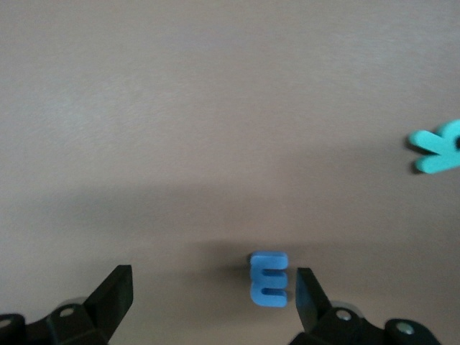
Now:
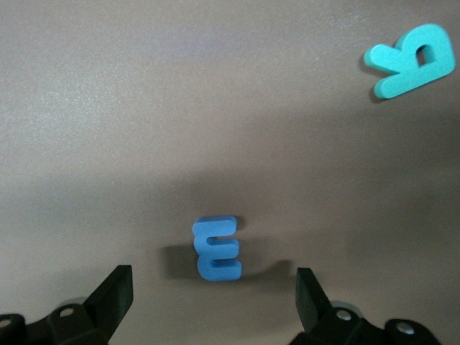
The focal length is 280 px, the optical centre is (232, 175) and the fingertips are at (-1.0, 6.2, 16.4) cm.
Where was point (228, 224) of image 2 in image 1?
[281, 260]
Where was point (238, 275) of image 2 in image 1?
[284, 304]
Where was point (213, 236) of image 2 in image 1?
[267, 268]
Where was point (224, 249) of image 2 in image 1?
[275, 280]
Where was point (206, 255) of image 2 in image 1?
[259, 283]
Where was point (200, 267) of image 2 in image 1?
[253, 292]
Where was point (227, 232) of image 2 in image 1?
[279, 266]
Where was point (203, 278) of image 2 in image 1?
[254, 302]
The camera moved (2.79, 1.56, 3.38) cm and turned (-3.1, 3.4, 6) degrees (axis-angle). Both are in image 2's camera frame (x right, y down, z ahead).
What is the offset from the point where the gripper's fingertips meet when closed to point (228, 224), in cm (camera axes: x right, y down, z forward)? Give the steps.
Same point in image 1: (281, 260)
Lens distortion: small
With the camera's turn undone = (281, 260) rotated by (3.1, -3.4, -6) degrees = (271, 238)
Disparity in x = 271 - 228 = 43 px
Pixels from centre = 271 - 232 = 39 px
Depth = (focal length * move right - pixels from centre * move ahead) / disparity = (280 * 2.79 - 39 * 3.38) / 43 = (781.2 - 131.82) / 43 = 649.38 / 43 = 15.1 cm
Right of the camera = (x - centre x) * depth / focal length = (228 - 232) * 15.1 / 280 = -0.2 cm
Down from the camera = (y - centre y) * depth / focal length = (224 - 175) * 15.1 / 280 = 2.6 cm
Offset = (right, down, depth) - fingertips = (-0.2, 2.6, 15.1) - (-1.0, 6.2, 16.4) = (0.8, -3.6, -1.3) cm
Is that point where the fingertips would close? no
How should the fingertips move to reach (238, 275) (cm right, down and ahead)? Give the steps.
Same point in image 1: (284, 304)
Lens distortion: small
With the camera's turn undone = (284, 304) rotated by (3.1, -3.4, -6) degrees = (278, 280)
Disparity in x = 278 - 238 = 40 px
Pixels from centre = 278 - 232 = 46 px
Depth = (focal length * move right - pixels from centre * move ahead) / disparity = (280 * 2.79 - 46 * 3.38) / 40 = (781.2 - 155.48) / 40 = 625.72 / 40 = 15.6 cm
Right of the camera = (x - centre x) * depth / focal length = (238 - 232) * 15.6 / 280 = 0.3 cm
Down from the camera = (y - centre y) * depth / focal length = (275 - 175) * 15.6 / 280 = 5.6 cm
Offset = (right, down, depth) - fingertips = (0.3, 5.6, 15.6) - (-1.0, 6.2, 16.4) = (1.3, -0.6, -0.8) cm
Is that point where the fingertips would close? yes
